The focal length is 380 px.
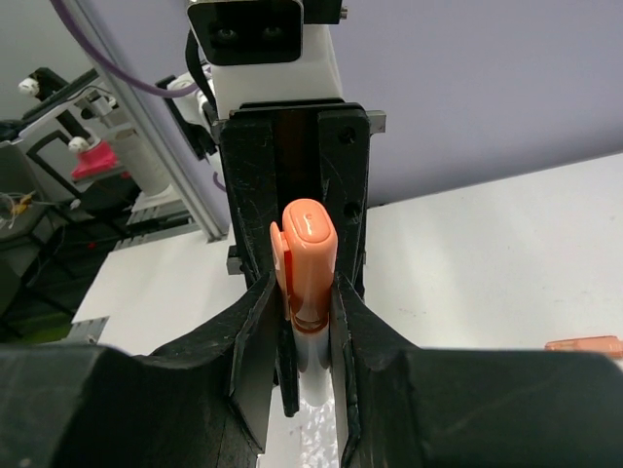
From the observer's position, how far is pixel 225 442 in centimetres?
7.2

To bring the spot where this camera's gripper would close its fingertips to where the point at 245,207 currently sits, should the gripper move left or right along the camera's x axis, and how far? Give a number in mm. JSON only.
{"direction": "left", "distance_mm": 26}

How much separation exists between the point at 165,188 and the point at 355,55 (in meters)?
0.698

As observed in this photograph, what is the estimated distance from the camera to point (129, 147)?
994 mm

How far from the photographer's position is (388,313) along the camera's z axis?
1.963 ft

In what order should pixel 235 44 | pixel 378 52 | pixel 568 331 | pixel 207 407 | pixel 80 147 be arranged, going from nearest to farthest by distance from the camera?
pixel 207 407
pixel 235 44
pixel 568 331
pixel 378 52
pixel 80 147

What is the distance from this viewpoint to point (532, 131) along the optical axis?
2.391ft

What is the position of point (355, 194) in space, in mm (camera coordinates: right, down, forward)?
(16, -16, 168)

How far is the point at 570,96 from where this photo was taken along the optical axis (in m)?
0.686

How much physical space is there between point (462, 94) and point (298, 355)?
656mm

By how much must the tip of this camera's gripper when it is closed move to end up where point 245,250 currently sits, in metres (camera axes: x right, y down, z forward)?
(-0.030, -0.010, 0.036)

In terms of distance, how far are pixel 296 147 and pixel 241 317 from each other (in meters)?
0.094

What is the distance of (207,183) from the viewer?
0.778m

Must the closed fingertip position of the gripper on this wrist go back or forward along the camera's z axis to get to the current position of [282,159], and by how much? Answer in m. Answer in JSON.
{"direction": "forward", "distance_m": 0.020}

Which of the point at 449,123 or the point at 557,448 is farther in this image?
the point at 449,123

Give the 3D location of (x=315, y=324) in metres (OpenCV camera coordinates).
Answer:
(-0.001, 0.033, 0.136)

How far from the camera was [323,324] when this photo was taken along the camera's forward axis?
137 millimetres

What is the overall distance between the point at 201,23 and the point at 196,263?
2.346ft

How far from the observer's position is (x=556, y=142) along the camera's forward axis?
2.447 feet

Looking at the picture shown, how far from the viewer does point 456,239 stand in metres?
0.668

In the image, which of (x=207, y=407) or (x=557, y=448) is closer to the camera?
(x=557, y=448)

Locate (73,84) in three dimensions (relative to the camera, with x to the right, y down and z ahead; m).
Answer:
(-0.505, -0.300, 0.773)

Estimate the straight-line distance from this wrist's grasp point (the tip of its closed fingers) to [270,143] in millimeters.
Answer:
58

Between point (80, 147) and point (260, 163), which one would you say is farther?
point (80, 147)

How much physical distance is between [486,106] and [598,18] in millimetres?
201

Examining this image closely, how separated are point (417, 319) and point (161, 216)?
0.720 metres

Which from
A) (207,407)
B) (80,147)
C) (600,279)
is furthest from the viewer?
(80,147)
